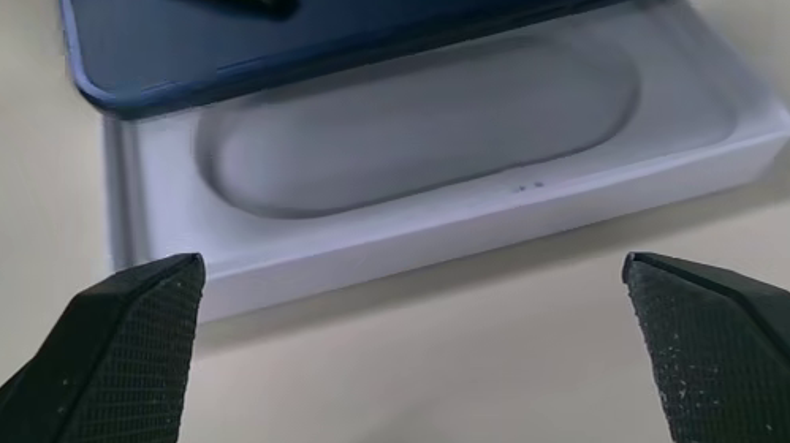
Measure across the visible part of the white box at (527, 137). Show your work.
Actual span ≈ 20.0 cm
Edge pixels: (112, 231), (765, 84)
Apparent span = √((765 − 112)² + (231 − 84)²) = 669 px
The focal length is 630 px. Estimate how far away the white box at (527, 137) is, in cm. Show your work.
Distance = focal length × actual span ÷ apparent span = 630 × 20.0 ÷ 669 = 18.8 cm
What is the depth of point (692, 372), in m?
0.083
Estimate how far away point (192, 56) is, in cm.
12.9
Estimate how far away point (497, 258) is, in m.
0.170
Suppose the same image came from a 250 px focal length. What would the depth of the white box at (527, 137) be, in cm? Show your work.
Distance = focal length × actual span ÷ apparent span = 250 × 20.0 ÷ 669 = 7.5 cm
